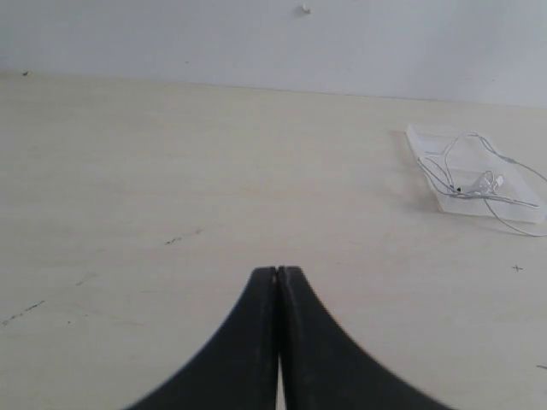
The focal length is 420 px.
Q1. How much extra distance from the camera does the surface at (531, 148) have compared with the surface at (311, 345) (millimetres)?
A1. 539

Q2. How much extra distance from the camera does the surface at (85, 87) have compared with the surface at (486, 243) (millimetres)?
A2. 186

Q3. How much extra distance from the camera does the surface at (308, 120) have compared with the surface at (402, 193) (millimetres)?
A3. 130

Q4. Quick one: depth of the surface at (173, 54) (millimetres)?
A4. 639

Q5. Report the point-to-point distance between the surface at (402, 193) and the surface at (486, 243). Answer in millimetres.
A5. 100

